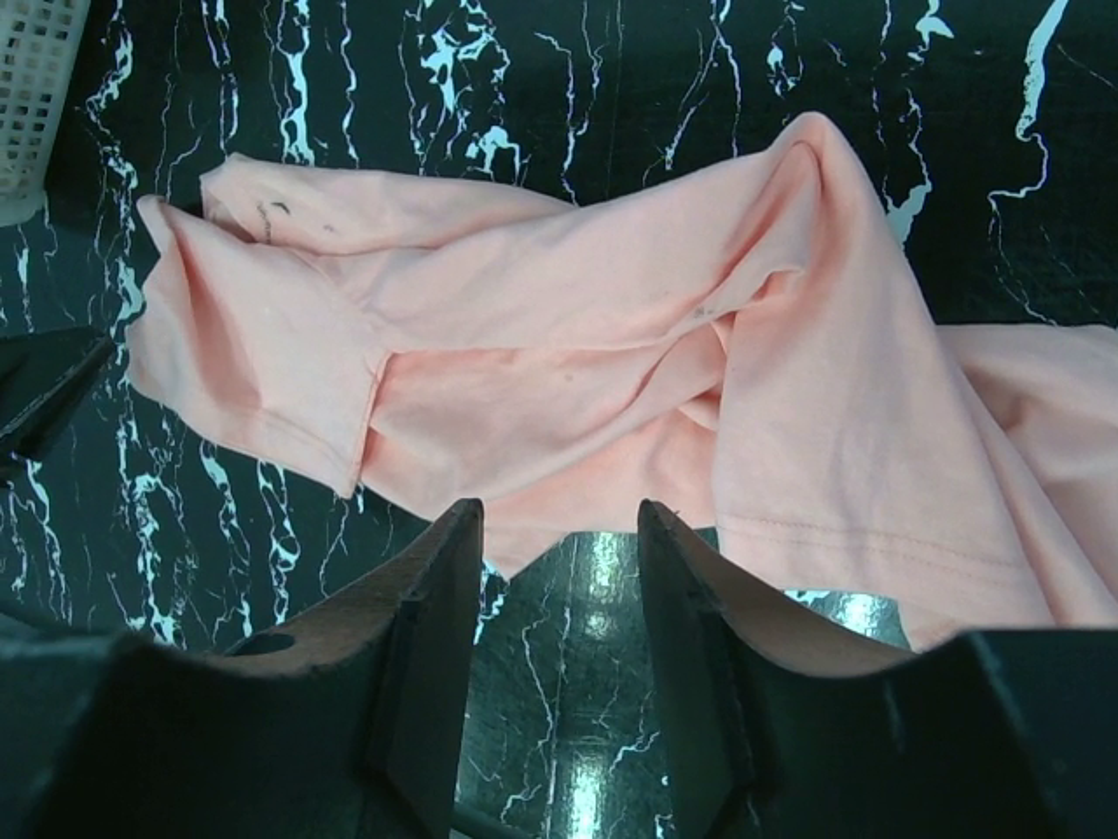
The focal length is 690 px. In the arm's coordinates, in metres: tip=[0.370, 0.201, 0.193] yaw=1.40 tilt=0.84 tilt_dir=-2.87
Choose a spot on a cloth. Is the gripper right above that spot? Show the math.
Cloth: at (717, 345)
Spot straight below the gripper: (711, 434)
Gap right in the image ≈ -0.001 m
Gap up in the image ≈ 0.034 m
Image right, in the arm's axes = (cos(yaw), sin(yaw)) = (cos(1.40), sin(1.40)) = (0.170, 0.985)
Image up, in the arm's axes = (-sin(yaw), cos(yaw)) = (-0.985, 0.170)
Move = gap right · image right + gap up · image up = -0.001 · (0.170, 0.985) + 0.034 · (-0.985, 0.170) = (-0.034, 0.005) m
Target = tip + move = (0.370, 0.201) + (-0.034, 0.005) = (0.336, 0.206) m
Length of the move = √((-0.034)² + 0.005²) = 0.034 m
Lined up (within 0.02 m)? 0.034 ≥ 0.02, so no
